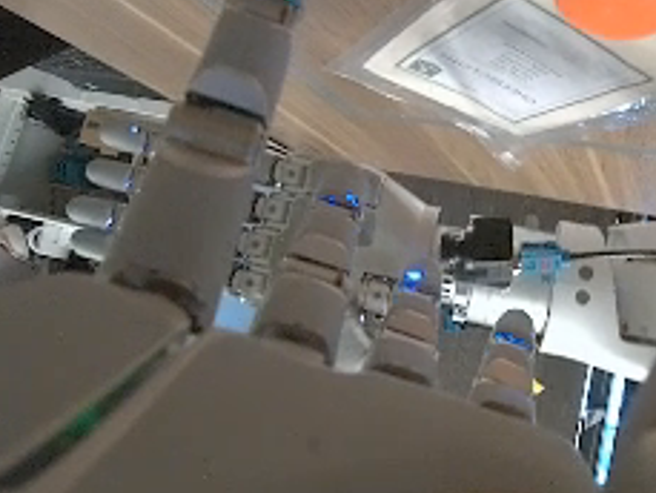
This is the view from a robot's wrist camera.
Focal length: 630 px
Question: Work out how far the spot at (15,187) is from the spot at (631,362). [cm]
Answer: ~218.8 cm

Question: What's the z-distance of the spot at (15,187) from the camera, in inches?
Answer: That's 88.0 in.

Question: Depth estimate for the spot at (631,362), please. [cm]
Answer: It's about 31.6 cm away.

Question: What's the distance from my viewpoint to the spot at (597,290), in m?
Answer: Maybe 0.320 m.

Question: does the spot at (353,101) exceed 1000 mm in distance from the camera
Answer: no

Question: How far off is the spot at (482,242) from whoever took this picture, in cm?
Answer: Estimated at 34.2 cm.

